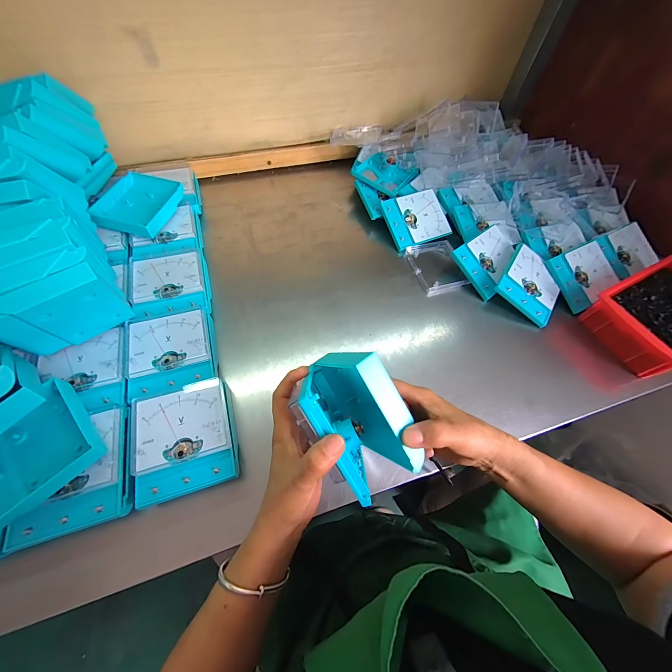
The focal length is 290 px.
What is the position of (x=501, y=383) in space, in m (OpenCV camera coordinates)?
(0.242, 0.070, 0.426)

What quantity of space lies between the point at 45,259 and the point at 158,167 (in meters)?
0.36

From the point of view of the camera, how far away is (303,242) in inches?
20.44

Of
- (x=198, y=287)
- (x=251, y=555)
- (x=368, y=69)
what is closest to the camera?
(x=251, y=555)

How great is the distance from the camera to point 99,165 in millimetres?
464

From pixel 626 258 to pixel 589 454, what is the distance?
2.069ft

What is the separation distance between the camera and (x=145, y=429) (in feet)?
1.06

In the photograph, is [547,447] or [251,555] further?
[547,447]

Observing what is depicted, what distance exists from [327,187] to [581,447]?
1.01 meters

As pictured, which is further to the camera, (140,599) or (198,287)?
(140,599)

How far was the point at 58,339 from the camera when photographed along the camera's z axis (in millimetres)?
341

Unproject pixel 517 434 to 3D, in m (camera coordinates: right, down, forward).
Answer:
(0.237, 0.129, 0.380)

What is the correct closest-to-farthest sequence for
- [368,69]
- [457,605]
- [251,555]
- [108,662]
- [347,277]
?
[457,605] < [251,555] < [347,277] < [368,69] < [108,662]

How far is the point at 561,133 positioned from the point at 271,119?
62.2cm

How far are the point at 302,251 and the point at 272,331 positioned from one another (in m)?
0.16

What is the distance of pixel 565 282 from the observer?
0.48 metres

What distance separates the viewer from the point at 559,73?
0.61m

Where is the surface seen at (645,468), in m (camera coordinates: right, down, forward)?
(0.778, 0.332, 0.731)

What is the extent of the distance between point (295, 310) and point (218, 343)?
12.3 centimetres

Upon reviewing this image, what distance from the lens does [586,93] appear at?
1.875 ft

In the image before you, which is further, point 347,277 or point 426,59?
point 426,59

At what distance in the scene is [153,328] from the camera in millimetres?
387

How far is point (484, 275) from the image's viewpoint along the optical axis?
1.581ft
